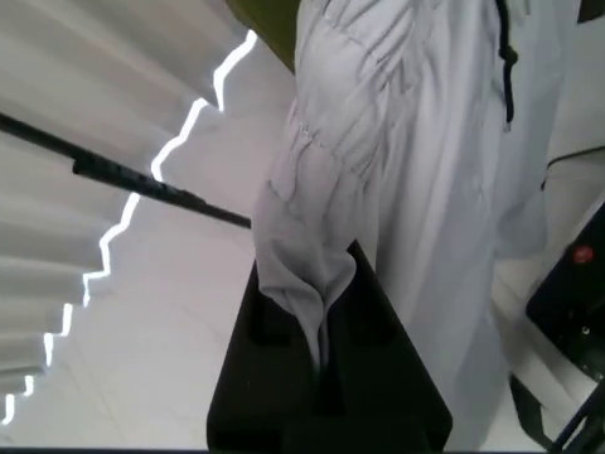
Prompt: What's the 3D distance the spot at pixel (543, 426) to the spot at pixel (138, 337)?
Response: 122 cm.

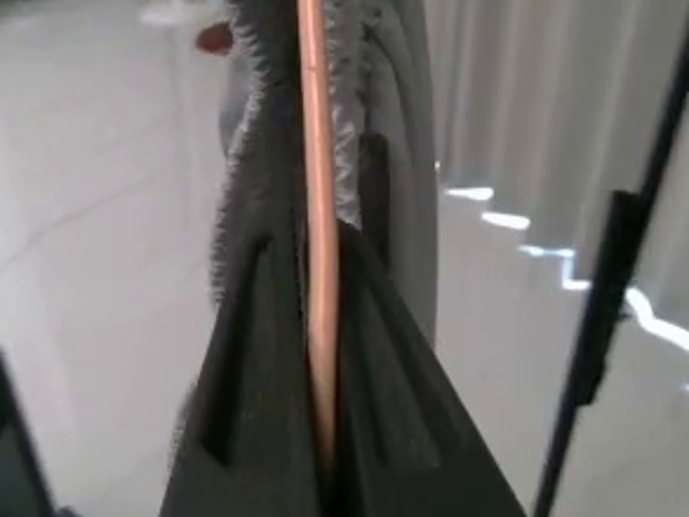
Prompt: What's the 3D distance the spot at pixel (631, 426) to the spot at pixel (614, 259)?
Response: 82 cm.

